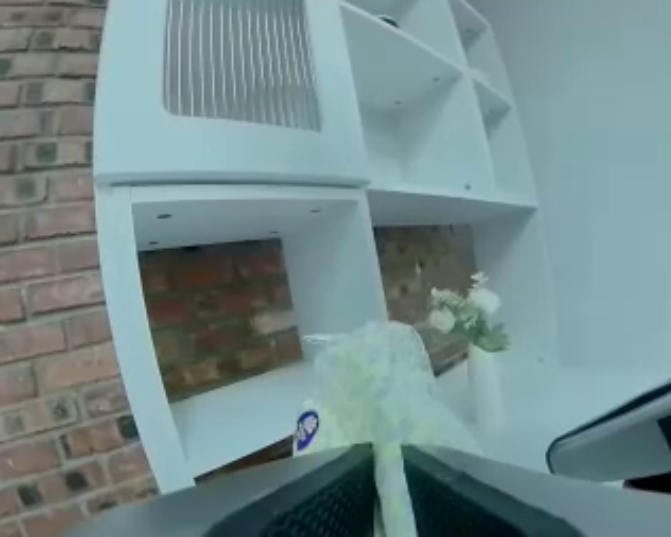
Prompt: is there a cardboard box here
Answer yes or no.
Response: no

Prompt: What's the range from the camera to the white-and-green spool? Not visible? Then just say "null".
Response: null

Prompt: So is the spot at pixel (606,88) further from the camera than 29 centimetres, would you say? Answer yes or no.
Response: yes

